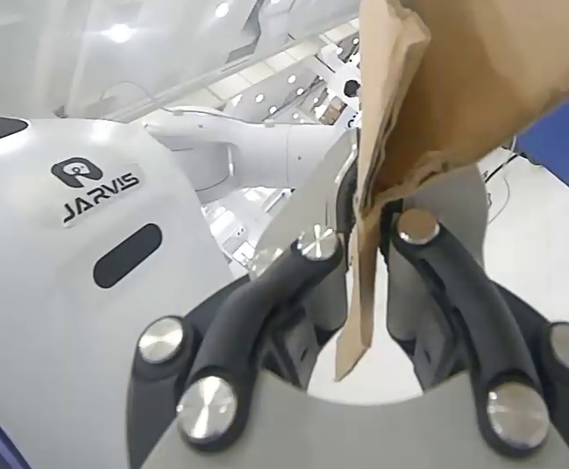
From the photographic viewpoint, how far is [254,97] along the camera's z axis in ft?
20.13

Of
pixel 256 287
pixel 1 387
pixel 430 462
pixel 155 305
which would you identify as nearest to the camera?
pixel 430 462

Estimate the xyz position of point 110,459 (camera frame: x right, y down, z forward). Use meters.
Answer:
(-0.120, 0.159, 0.359)

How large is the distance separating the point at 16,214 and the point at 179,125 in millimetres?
269

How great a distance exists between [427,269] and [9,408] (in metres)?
0.33

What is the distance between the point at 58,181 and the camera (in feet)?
1.14

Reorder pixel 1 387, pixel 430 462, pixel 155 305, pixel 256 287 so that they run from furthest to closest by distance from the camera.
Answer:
pixel 155 305 > pixel 1 387 > pixel 256 287 > pixel 430 462

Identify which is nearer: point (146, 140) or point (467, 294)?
point (467, 294)

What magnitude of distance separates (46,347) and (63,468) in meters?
0.09

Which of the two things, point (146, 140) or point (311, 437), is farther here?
point (146, 140)

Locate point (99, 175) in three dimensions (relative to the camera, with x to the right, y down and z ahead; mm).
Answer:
(-148, -48, 368)

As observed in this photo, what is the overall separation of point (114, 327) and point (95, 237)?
6.9 cm

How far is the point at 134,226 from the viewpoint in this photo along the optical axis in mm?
379

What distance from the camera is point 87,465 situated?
0.35 metres

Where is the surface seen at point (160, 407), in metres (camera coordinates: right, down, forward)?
(-0.018, 0.026, 0.076)

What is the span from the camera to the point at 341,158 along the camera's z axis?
113mm

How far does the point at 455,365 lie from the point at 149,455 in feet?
0.16

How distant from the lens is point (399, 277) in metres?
0.09

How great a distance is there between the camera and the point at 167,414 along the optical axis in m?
0.07

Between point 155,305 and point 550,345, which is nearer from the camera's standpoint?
point 550,345

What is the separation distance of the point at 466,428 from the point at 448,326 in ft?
0.06

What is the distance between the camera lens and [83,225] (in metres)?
0.34

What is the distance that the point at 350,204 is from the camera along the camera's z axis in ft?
0.35
